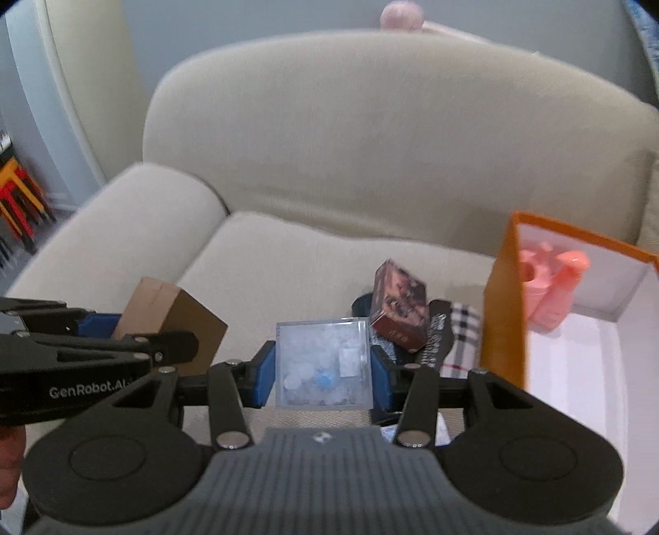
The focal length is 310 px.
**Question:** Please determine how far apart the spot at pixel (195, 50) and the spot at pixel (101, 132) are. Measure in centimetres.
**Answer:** Best guess: 116.3cm.

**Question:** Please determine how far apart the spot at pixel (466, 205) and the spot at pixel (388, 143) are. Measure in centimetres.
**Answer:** Best guess: 13.1cm.

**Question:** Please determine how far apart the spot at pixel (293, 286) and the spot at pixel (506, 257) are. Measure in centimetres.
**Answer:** Best guess: 25.3cm.

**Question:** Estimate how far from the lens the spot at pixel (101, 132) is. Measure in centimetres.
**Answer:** The spot at pixel (101, 132) sits about 123.6cm away.

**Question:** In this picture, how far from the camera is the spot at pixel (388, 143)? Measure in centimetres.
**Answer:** 36.7cm.

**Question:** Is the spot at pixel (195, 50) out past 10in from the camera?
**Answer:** Yep

